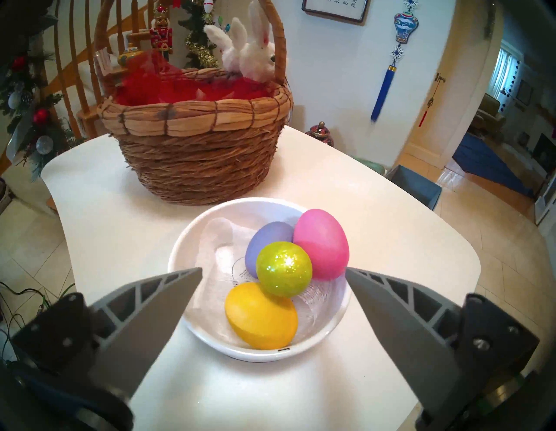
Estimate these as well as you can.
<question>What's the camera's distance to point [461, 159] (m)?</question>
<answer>About 2.384m</answer>
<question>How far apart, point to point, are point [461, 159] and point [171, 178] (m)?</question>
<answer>About 3.409m</answer>
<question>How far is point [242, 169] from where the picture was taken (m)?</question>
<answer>About 0.249m</answer>
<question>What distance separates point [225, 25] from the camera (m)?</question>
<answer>About 0.989m</answer>
